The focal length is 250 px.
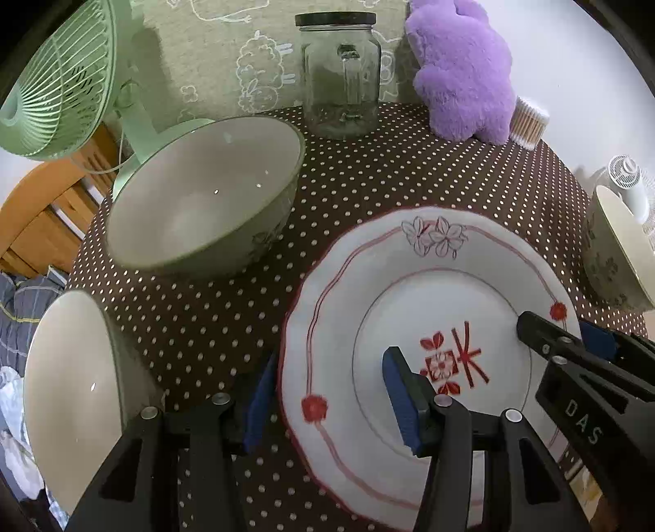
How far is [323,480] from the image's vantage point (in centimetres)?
7.4

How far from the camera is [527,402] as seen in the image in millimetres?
98

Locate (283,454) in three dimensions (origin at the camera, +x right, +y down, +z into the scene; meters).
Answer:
(-0.024, 0.088, 0.108)

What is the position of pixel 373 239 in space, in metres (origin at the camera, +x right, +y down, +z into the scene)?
(0.023, -0.024, 0.129)

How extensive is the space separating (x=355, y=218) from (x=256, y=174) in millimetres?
76

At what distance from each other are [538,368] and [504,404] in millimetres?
31

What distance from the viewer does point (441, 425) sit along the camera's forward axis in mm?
64

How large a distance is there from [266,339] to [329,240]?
7.6cm

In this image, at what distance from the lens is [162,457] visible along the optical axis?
47mm

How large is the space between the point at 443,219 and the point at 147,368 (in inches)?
8.31

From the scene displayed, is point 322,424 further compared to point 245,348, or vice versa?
point 245,348

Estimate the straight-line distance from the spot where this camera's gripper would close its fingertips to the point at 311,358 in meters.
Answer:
0.028

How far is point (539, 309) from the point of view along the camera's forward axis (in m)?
0.112

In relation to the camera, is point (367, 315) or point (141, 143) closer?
point (367, 315)

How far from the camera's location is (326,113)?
19.5 centimetres

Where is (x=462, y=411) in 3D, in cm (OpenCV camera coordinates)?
(4.2, 4.0, 6.4)

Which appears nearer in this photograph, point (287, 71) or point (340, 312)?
point (340, 312)

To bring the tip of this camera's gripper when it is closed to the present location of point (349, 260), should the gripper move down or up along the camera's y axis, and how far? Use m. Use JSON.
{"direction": "up", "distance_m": 0.047}

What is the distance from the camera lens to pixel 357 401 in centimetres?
10.7

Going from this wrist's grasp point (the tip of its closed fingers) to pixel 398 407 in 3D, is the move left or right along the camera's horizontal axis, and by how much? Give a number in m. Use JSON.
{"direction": "right", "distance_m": 0.027}

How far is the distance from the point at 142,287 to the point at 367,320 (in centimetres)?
17.0

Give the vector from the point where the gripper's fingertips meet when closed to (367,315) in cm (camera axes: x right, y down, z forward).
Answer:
(2.0, -1.9, 0.0)

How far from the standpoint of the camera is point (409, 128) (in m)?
0.239

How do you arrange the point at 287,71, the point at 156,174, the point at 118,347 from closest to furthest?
the point at 118,347 < the point at 156,174 < the point at 287,71

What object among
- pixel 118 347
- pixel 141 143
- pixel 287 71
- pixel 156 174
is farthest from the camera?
pixel 287 71

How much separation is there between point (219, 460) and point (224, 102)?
38.7 cm

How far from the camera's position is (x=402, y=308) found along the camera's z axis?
134 millimetres
